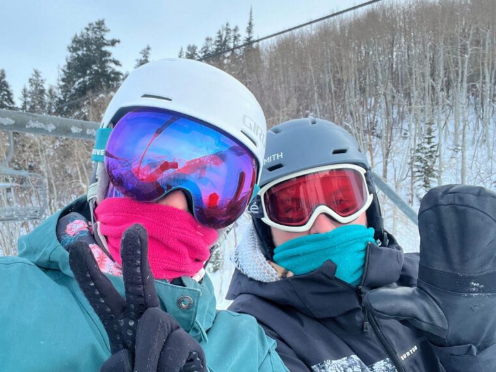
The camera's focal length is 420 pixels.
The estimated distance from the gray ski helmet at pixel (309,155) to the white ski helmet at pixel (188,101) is 31.1 centimeters.
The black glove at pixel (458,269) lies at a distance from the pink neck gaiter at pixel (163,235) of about 46.0 centimeters.
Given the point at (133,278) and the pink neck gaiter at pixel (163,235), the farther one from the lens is the pink neck gaiter at pixel (163,235).
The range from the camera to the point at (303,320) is 71.0 centimeters.
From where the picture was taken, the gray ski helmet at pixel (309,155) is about 83.0 centimeters away.
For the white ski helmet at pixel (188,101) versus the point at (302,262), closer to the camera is the white ski helmet at pixel (188,101).
